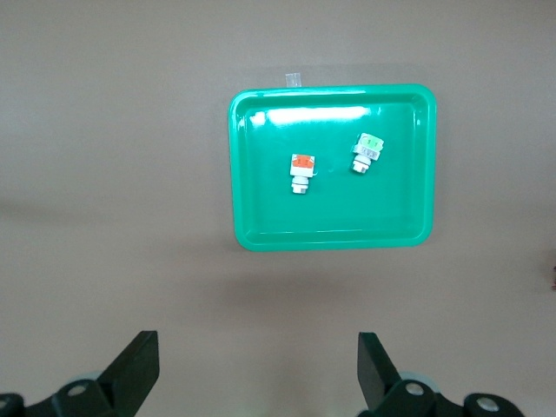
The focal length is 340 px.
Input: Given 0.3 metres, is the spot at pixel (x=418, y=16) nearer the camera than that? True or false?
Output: false
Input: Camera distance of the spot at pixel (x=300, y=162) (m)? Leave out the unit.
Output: 0.552
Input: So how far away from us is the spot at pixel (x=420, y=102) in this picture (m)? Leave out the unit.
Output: 0.544
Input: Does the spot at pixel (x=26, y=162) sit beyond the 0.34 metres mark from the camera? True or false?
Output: true
